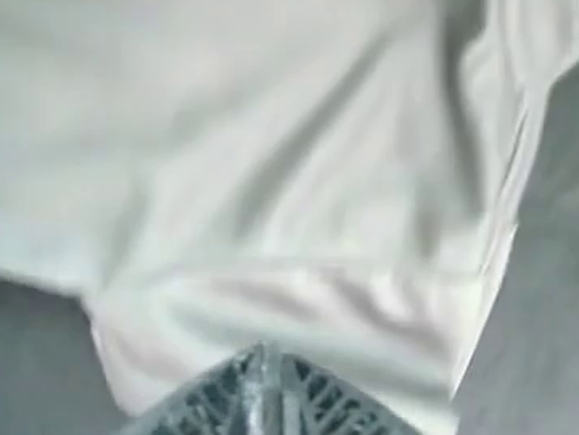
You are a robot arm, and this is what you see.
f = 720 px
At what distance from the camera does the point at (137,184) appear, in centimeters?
~25.7cm
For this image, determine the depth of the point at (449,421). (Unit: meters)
~0.262m
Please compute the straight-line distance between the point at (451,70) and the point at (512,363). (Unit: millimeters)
~108mm
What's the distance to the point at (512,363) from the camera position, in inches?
~10.2in
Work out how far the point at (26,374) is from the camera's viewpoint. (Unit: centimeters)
~26.3cm
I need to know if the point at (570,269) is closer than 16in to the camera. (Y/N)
Y
